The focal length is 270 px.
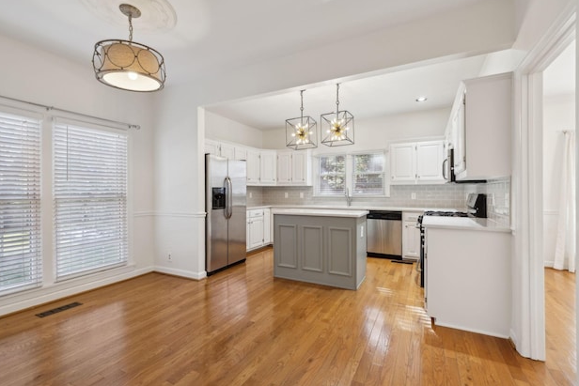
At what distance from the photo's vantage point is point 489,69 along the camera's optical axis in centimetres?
313

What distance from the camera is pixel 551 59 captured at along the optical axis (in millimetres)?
1792

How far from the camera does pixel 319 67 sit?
10.0ft

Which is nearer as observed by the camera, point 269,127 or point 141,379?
point 141,379

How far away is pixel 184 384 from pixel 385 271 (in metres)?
3.33

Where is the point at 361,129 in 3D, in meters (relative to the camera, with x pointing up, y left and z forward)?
(1.42, -1.60, 5.92)

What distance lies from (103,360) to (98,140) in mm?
2840

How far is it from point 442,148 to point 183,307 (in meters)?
4.90

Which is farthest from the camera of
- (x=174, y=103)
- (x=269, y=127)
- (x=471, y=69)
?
(x=269, y=127)

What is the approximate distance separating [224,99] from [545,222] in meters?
5.52

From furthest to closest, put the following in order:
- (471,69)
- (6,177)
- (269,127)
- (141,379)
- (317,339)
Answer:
(269,127) > (471,69) > (6,177) > (317,339) > (141,379)

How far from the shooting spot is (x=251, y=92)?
3530 mm

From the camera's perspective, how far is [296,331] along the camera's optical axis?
2.51 m

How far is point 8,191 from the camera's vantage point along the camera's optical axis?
2.92m

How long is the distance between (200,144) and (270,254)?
2.70m

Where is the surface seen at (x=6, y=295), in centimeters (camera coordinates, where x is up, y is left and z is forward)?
(-109, 302, 291)

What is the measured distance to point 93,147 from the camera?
3.67m

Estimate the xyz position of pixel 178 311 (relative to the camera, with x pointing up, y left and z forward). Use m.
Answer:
(-1.30, 1.22, 2.99)

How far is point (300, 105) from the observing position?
499cm

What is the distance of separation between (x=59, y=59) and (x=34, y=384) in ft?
11.3

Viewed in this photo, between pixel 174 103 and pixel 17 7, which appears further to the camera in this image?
pixel 174 103

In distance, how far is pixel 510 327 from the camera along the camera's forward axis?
7.68 feet

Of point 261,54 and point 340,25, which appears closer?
point 340,25
